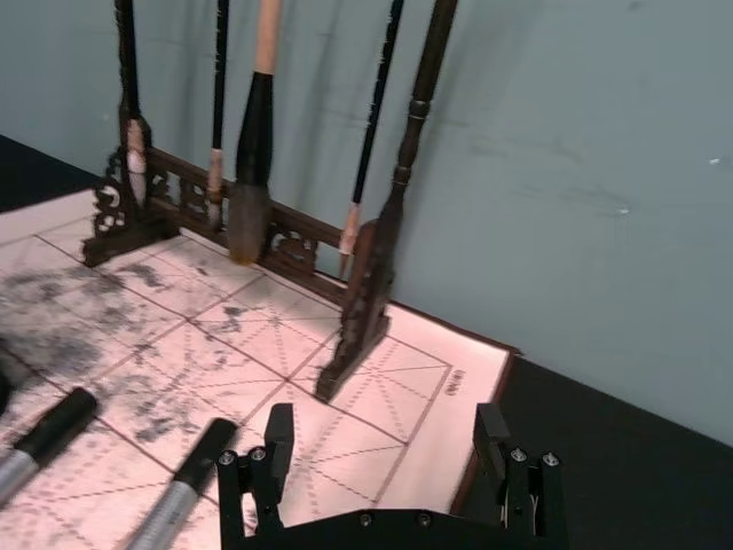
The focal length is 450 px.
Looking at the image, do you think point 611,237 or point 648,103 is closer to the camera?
point 648,103

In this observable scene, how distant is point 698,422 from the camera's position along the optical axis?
0.383m

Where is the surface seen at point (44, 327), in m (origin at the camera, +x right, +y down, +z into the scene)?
(-0.237, 0.038, 0.332)

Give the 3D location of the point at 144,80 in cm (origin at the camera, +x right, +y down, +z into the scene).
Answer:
(-23.8, -21.2, 48.7)

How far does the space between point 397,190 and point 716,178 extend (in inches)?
8.99

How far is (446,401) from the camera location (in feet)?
1.141

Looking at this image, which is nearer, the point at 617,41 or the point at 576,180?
the point at 617,41

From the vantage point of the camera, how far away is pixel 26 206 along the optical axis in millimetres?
467

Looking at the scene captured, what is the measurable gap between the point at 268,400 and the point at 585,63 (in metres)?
0.329

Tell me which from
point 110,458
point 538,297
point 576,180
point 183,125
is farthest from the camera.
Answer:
point 183,125

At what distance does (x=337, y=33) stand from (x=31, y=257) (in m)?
0.333

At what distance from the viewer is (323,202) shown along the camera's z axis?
456 mm

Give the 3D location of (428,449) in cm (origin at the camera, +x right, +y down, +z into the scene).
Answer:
(4.4, 11.9, 30.7)

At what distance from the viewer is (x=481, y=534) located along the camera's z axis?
4.14 inches

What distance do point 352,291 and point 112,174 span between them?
0.797ft

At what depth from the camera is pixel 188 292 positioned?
399 mm

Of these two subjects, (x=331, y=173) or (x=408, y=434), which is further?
(x=331, y=173)

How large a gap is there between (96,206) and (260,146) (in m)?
0.187

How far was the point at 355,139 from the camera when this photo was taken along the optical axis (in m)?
0.415

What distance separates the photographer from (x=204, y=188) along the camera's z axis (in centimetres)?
37.0

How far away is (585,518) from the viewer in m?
0.284

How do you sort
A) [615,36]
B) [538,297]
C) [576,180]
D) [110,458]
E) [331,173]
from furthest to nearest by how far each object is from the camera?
[331,173] > [538,297] > [576,180] > [615,36] > [110,458]

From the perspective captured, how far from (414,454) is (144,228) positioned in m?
0.326
